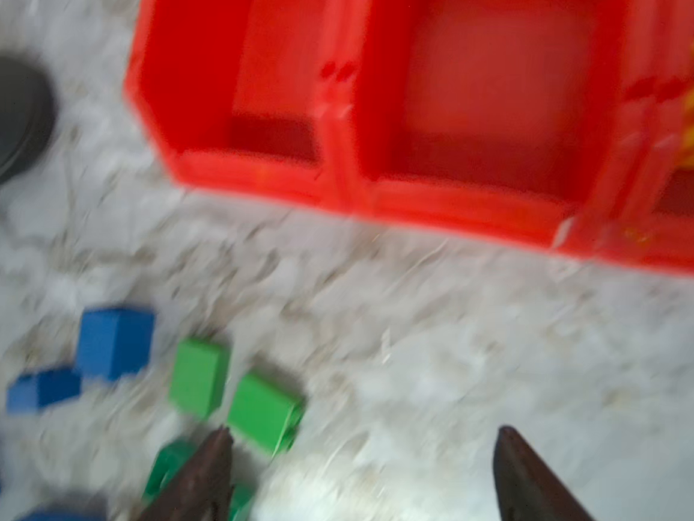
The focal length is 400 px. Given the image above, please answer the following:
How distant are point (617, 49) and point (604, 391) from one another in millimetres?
153

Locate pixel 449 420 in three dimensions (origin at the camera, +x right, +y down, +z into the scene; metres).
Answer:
(0.058, 0.082, 0.233)

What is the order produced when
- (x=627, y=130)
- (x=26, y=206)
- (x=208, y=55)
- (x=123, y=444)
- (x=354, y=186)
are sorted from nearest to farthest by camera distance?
(x=627, y=130) → (x=354, y=186) → (x=208, y=55) → (x=123, y=444) → (x=26, y=206)

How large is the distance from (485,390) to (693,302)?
0.11 m

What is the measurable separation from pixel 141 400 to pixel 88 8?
0.30m

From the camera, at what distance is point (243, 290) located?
27.8 cm

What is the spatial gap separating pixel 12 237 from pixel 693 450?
1.586 feet

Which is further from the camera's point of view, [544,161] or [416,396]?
[416,396]

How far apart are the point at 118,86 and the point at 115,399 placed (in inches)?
8.78

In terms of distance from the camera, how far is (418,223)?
0.21 meters

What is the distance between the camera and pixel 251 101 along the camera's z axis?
0.901 feet

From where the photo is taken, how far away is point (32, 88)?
324mm

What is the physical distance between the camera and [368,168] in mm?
199

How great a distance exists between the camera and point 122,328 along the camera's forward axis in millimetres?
278

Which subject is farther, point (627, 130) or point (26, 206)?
point (26, 206)

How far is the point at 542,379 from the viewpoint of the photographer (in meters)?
0.22

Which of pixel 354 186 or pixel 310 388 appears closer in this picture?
pixel 354 186

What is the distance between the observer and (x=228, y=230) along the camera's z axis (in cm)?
28.2

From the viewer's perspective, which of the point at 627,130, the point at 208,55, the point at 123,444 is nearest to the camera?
the point at 627,130

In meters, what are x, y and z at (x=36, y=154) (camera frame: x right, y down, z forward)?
(-0.252, -0.083, 0.334)

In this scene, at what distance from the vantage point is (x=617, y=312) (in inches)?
8.05

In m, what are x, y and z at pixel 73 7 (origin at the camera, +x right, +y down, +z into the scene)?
(-0.233, -0.202, 0.336)

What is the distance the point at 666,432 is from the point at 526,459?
17.2 centimetres
